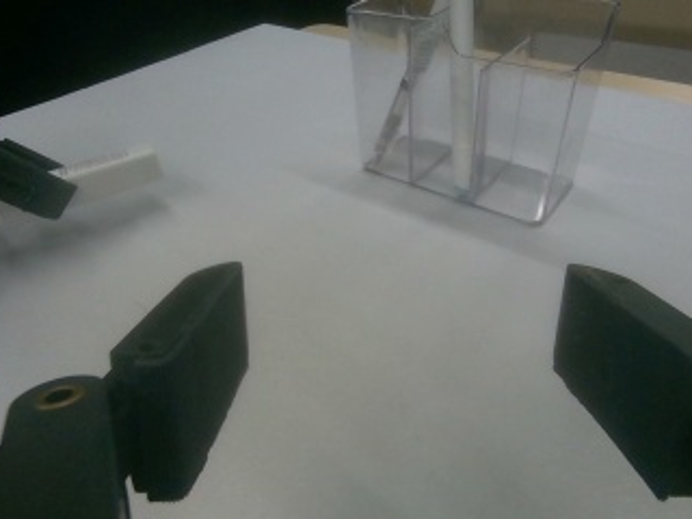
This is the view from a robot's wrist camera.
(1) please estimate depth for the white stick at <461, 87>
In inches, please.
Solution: ~9.4in
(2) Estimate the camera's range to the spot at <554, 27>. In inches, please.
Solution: ~9.8in
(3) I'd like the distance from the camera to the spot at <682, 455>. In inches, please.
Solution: ~2.7in
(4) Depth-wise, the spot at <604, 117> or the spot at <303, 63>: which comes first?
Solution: the spot at <604, 117>
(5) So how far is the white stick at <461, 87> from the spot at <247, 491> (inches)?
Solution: ~8.2in
